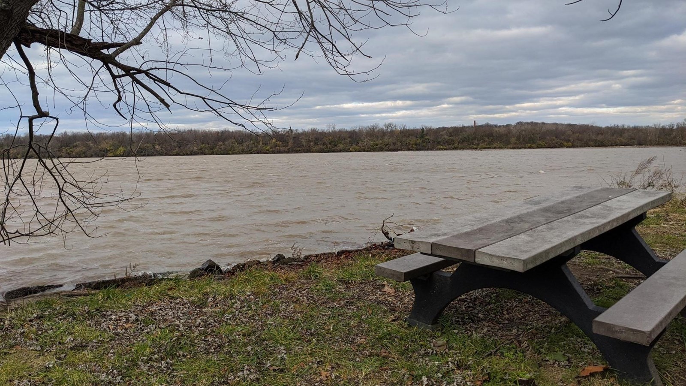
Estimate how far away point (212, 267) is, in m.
5.059
